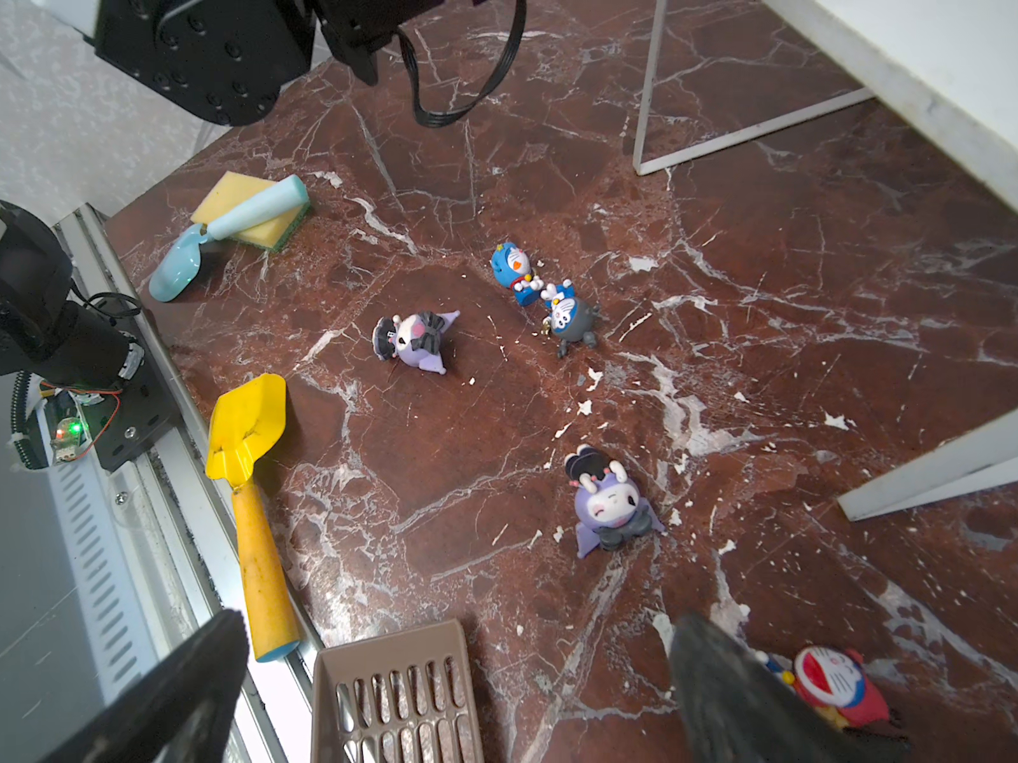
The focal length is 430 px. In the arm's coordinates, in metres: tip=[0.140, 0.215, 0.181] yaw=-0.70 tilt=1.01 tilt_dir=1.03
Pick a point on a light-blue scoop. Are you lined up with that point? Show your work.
Light-blue scoop: at (247, 212)
Where the gripper would land if lowered vertically: (524, 641)
Offset right in the picture ≈ -0.233 m
Offset up in the picture ≈ 0.345 m
Picture right, in the arm's axes = (cos(yaw), sin(yaw)) = (cos(-0.70), sin(-0.70)) = (0.765, -0.644)
Picture up, in the arm's axes = (-sin(yaw), cos(yaw)) = (0.644, 0.765)
Move = offset right * picture right + offset up * picture up = -0.233 * (0.765, -0.644) + 0.345 * (0.644, 0.765) = (0.044, 0.414) m
Goal = tip + move = (0.140, 0.215) + (0.044, 0.414) = (0.184, 0.629) m
Length of the move = sqrt(0.044^2 + 0.414^2) = 0.416 m
Lined up (within 0.02 m)? 0.416 >= 0.02, so no
